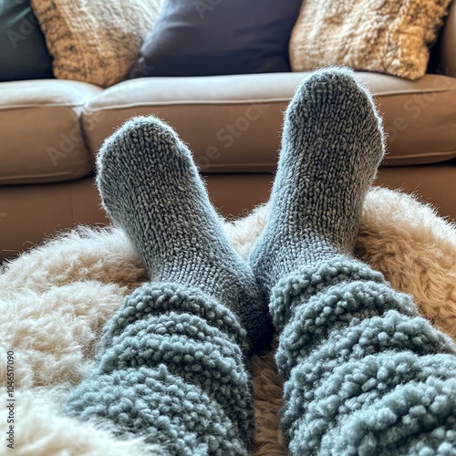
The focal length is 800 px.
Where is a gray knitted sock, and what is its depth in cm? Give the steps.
Pixel: (319, 174)
Edge pixels: (268, 293), (350, 72)
Span in pixels = sqrt((350 - 268)^2 + (293 - 72)^2) = 236 px
Actual span: about 22.0 cm
Distance from the camera = focal length * actual span / span in pixels = 800 * 22.0 / 236 = 74.6 cm
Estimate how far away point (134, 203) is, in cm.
74.2
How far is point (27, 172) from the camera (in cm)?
92.6
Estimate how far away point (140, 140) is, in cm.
74.0
